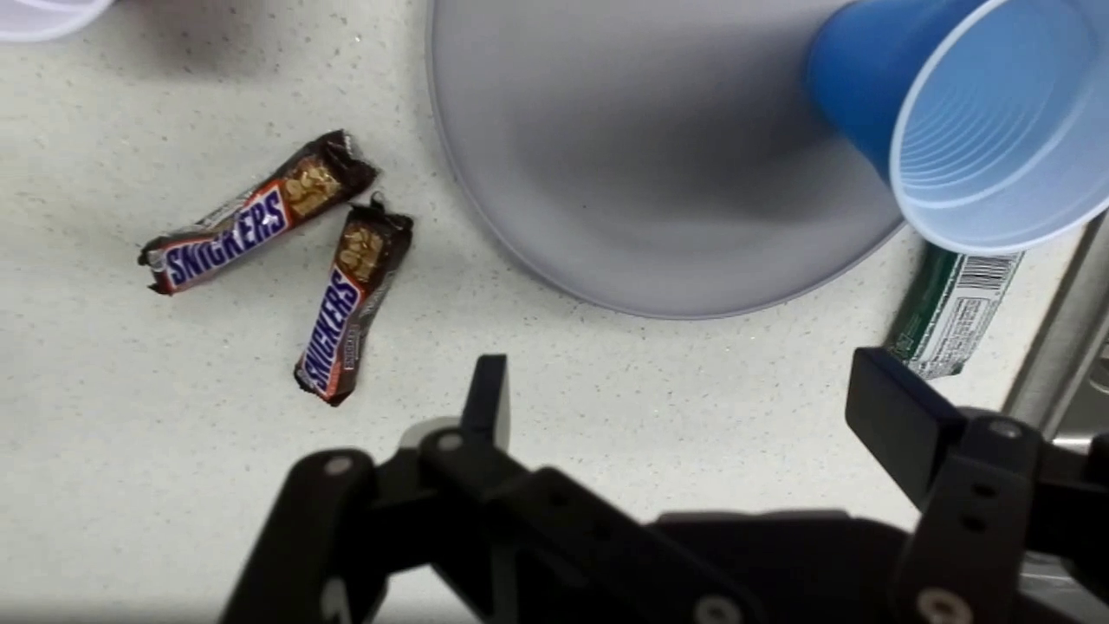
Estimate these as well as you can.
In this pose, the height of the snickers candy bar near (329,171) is 3 cm.
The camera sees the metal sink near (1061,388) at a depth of 41 cm.
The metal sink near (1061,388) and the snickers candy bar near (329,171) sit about 46 cm from each other.
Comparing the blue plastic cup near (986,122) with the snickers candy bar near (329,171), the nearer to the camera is the blue plastic cup.
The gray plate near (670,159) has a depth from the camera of 33 cm.
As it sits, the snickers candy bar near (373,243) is 3 cm tall.
